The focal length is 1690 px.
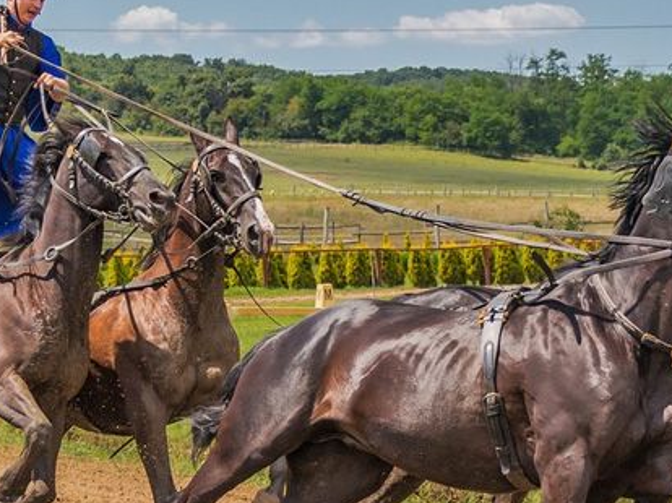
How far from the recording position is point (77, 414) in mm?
10421

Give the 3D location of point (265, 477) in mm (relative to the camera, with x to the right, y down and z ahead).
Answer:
(-616, 1979, 14838)

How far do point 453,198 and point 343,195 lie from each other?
7015cm

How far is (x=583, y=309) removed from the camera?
729 cm

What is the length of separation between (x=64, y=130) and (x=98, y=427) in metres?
1.86

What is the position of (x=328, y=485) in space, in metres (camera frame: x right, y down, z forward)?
(-0.03, 1.09, 7.90)

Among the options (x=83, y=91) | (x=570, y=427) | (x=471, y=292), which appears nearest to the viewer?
(x=570, y=427)

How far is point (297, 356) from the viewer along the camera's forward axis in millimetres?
7838

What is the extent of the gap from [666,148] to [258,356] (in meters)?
2.13

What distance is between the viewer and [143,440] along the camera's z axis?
9785 mm

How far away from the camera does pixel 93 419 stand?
1041 cm

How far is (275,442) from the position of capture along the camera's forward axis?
772 centimetres

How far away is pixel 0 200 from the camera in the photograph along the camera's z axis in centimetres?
1117

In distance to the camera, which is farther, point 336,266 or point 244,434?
point 336,266

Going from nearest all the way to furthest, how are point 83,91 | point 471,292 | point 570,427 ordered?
point 570,427
point 471,292
point 83,91

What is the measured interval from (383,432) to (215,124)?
20345 mm

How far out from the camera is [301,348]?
787cm

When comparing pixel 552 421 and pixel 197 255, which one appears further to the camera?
pixel 197 255

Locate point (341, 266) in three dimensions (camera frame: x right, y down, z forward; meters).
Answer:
(0.15, 0.39, 43.15)

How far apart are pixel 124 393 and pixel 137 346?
0.97 feet

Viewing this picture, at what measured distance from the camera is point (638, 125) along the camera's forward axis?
7632 millimetres

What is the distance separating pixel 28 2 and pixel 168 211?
6.97 feet

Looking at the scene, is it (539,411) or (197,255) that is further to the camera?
(197,255)
